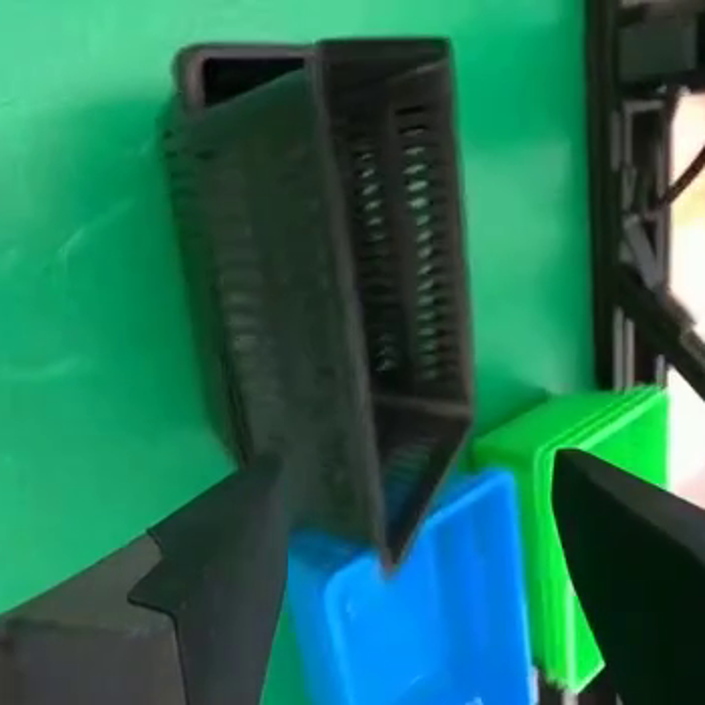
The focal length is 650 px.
Question: Would the green basket at 609,424 get closer to the centre if the camera's view shifted left?
Answer: No.

Question: Which half of the picture would contain the part of the green basket at 609,424, left or right, after a flip that keeps the left and right edges where they are?
Answer: Right.

